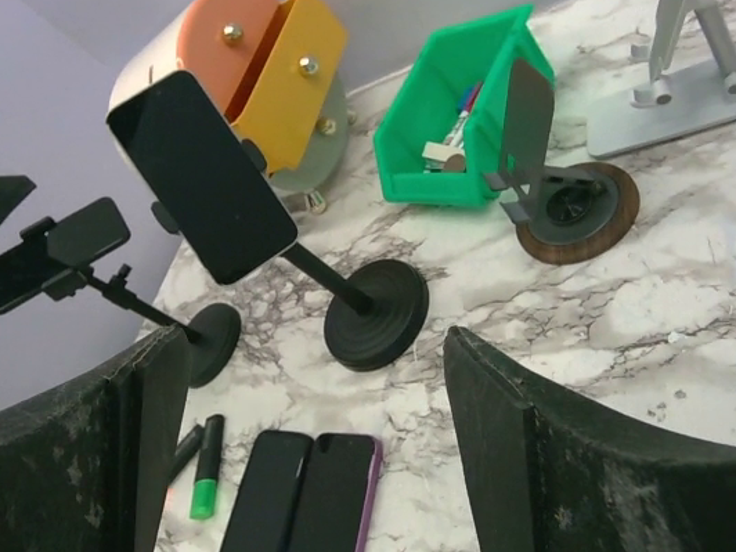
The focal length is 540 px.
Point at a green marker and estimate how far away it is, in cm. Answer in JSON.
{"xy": [212, 443], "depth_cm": 56.0}
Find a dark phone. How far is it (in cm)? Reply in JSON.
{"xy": [258, 530], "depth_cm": 45.5}
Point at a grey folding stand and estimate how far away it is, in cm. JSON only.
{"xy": [685, 101], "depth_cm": 40.6}
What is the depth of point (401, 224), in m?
0.560
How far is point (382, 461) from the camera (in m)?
0.426
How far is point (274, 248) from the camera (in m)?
0.383
